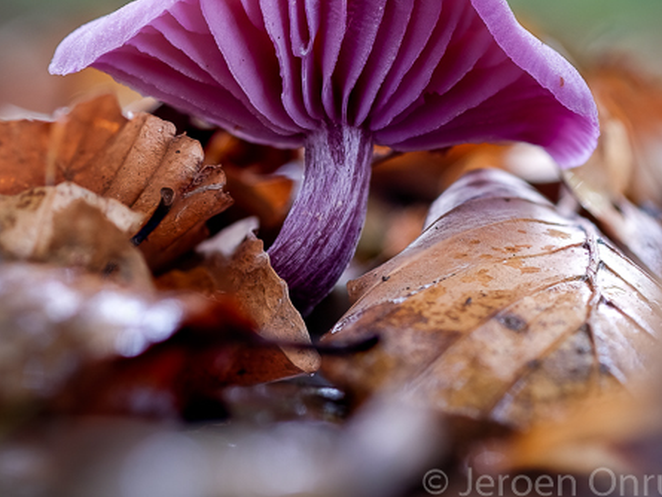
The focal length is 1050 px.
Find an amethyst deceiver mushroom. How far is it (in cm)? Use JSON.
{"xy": [341, 34], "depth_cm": 8.8}
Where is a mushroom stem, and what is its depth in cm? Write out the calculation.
Position in the image: (325, 213)
Opposite edges: (298, 307), (350, 127)
Span in pixels = sqrt((350 - 298)^2 + (307 - 127)^2) = 187 px
Real span: about 1.7 cm
Distance from the camera = focal length * real span / span in pixels = 1050 * 1.7 / 187 = 9.5 cm
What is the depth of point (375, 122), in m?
0.097
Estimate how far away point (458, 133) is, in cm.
10.3
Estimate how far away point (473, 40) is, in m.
0.091
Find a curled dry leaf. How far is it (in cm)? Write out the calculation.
Position in the image: (499, 310)
Opposite edges: (329, 334), (659, 295)
Span in pixels = sqrt((659 - 329)^2 + (334 - 295)^2) = 332 px
Real span: about 2.3 cm
Distance from the camera = focal length * real span / span in pixels = 1050 * 2.3 / 332 = 7.3 cm
